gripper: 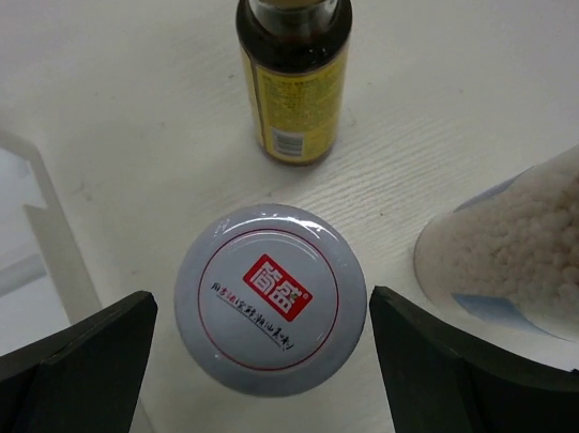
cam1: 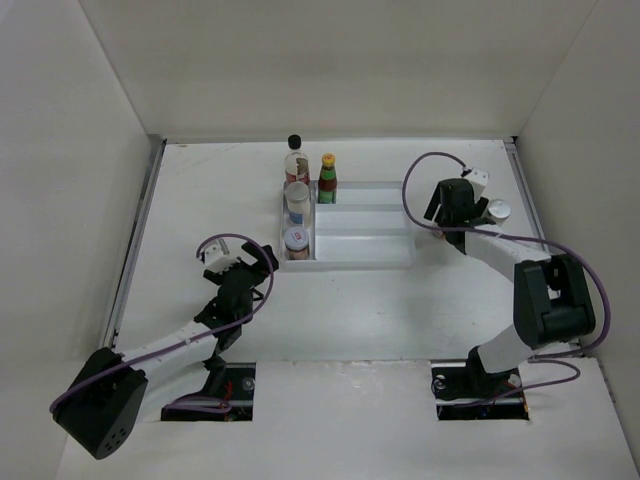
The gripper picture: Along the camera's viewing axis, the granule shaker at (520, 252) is 0.120 meters out.
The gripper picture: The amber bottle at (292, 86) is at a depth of 0.141 meters.
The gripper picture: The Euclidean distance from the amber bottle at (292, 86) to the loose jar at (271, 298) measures 0.071 meters.
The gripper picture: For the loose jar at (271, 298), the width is 0.058 meters.
